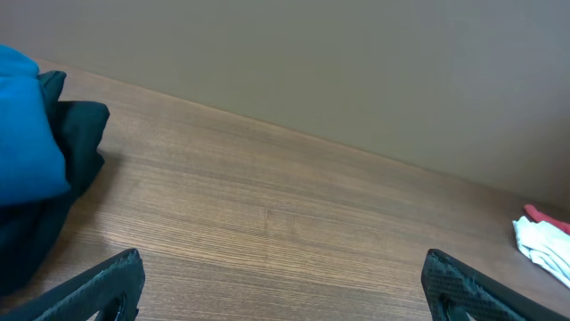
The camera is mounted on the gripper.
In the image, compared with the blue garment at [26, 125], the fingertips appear lower.
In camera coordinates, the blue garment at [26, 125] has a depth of 21.1 cm.
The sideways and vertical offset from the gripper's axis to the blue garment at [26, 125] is 19.1 cm to the left and 0.3 cm up.
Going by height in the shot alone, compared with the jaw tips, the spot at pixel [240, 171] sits higher.
